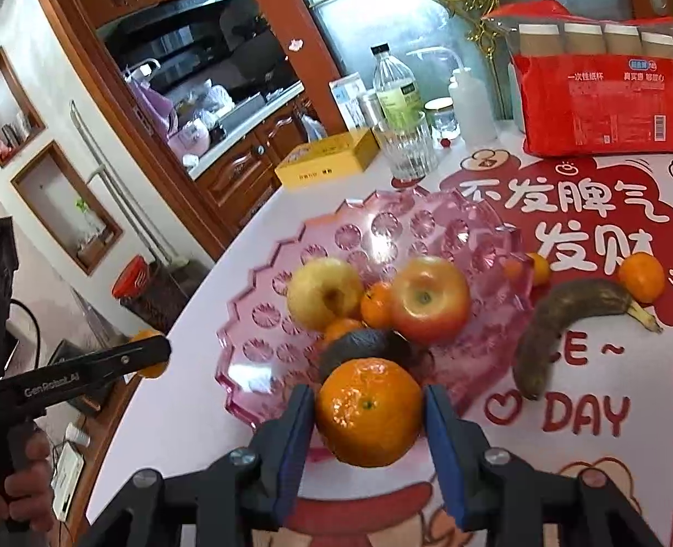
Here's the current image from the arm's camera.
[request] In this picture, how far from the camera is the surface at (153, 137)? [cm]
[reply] 104.7cm
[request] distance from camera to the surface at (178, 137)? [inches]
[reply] 49.2in
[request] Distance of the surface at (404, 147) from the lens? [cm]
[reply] 48.3cm
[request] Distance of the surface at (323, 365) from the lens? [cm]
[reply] 24.0cm
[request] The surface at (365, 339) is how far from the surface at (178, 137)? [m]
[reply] 1.386m
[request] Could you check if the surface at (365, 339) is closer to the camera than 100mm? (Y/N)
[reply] N
